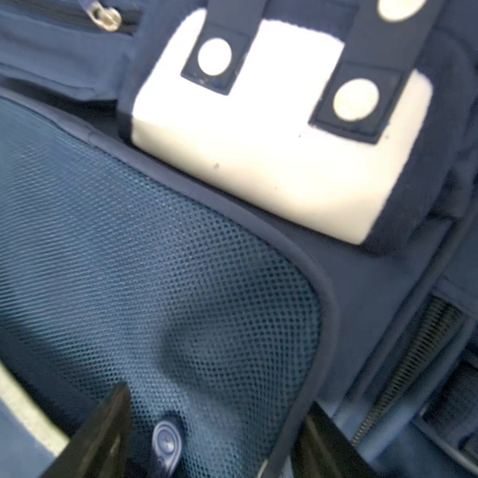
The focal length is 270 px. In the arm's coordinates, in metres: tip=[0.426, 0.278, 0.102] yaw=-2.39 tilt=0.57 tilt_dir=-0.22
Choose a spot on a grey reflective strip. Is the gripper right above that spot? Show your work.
Grey reflective strip: pixel (22, 407)
Spot straight below the gripper: (216, 392)
Error right in the image ≈ -0.082 m
Error up in the image ≈ -0.015 m
Image right, in the arm's axes = (cos(yaw), sin(yaw)) = (cos(-2.39), sin(-2.39)) = (-0.731, -0.683)
Image up, in the arm's axes = (-sin(yaw), cos(yaw)) = (0.683, -0.731)
Move = error right * image right + error up * image up = -0.082 * (-0.731, -0.683) + (-0.015) * (0.683, -0.731) = (0.050, 0.067) m
Target = tip + move = (0.426, 0.278) + (0.050, 0.067) = (0.476, 0.345) m
Distance to move = sqrt(0.050^2 + 0.067^2) = 0.084 m
Lined up (within 0.02 m)? 0.084 >= 0.02, so no
